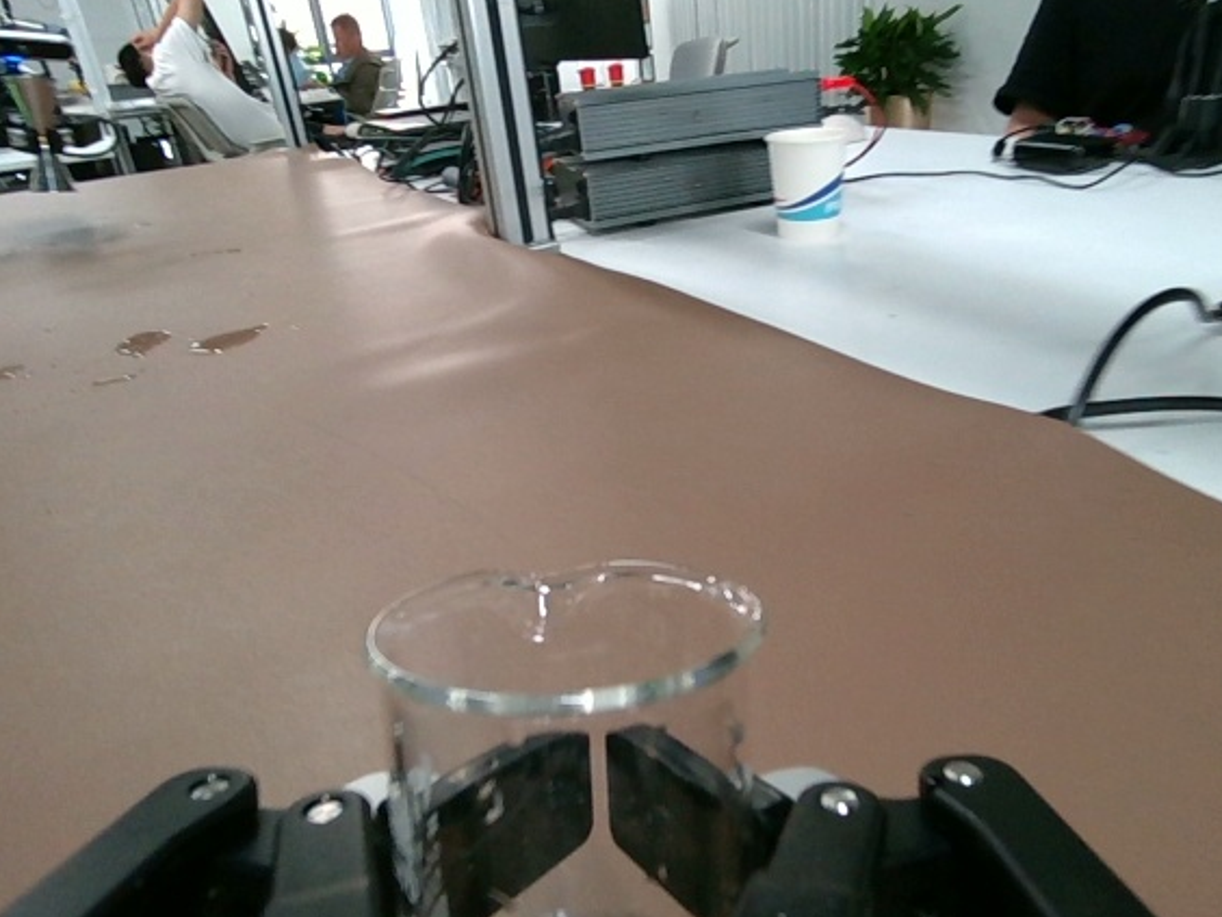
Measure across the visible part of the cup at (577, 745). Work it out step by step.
Actual size ≈ 4.4 cm
Opposite edges: (394, 748), (740, 744)
Apparent size = sqrt((740 - 394)^2 + (748 - 744)^2) = 346 px
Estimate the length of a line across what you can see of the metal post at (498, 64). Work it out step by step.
Actual size ≈ 4.2 cm
Opposite edges: (470, 69), (523, 61)
Apparent size = sqrt((523 - 470)^2 + (69 - 61)^2) = 54 px
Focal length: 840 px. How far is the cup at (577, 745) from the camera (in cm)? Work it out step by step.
Distance = focal length * actual size / apparent size = 840 * 4.4 / 346 = 10.7 cm
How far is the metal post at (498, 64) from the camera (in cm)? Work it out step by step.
Distance = focal length * actual size / apparent size = 840 * 4.2 / 54 = 65.3 cm
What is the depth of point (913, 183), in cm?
87.2
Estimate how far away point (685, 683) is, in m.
0.109
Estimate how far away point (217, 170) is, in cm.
148.3
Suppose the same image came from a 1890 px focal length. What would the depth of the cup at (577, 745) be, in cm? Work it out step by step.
Distance = focal length * actual size / apparent size = 1890 * 4.4 / 346 = 24.0 cm
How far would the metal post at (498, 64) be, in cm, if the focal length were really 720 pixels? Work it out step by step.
Distance = focal length * actual size / apparent size = 720 * 4.2 / 54 = 56.0 cm
